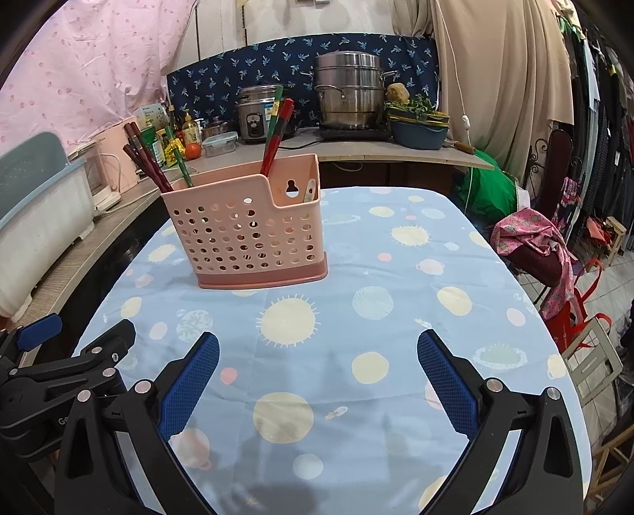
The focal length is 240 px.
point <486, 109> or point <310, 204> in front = Point <310, 204>
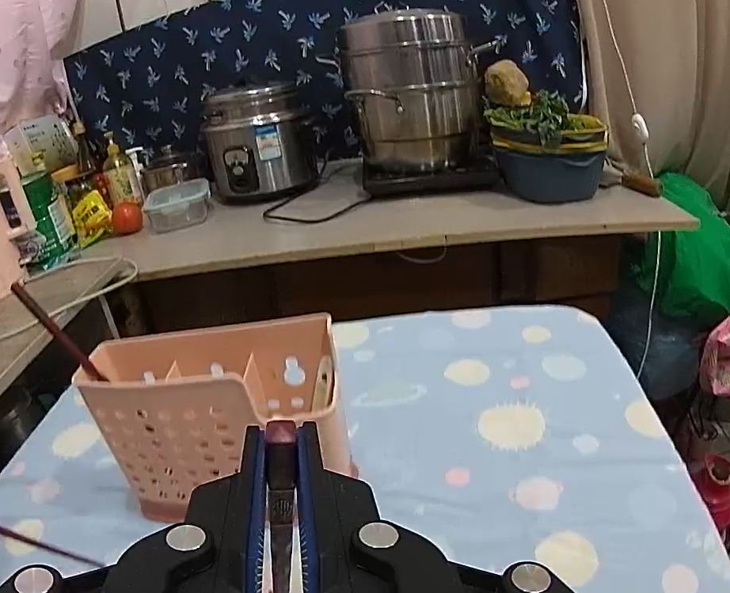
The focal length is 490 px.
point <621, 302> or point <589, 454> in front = Point <589, 454>
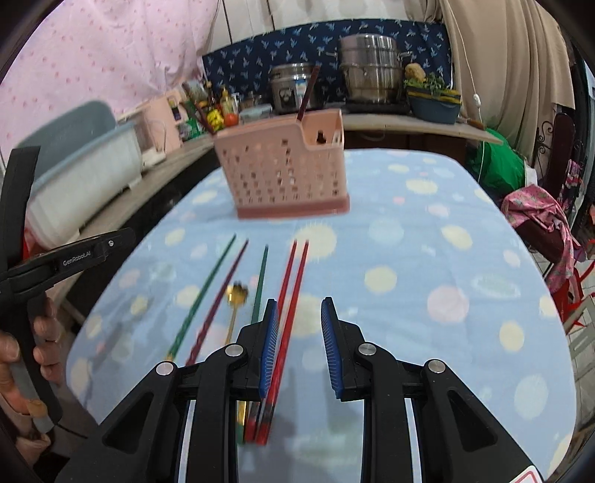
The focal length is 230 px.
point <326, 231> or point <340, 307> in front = Point <340, 307>
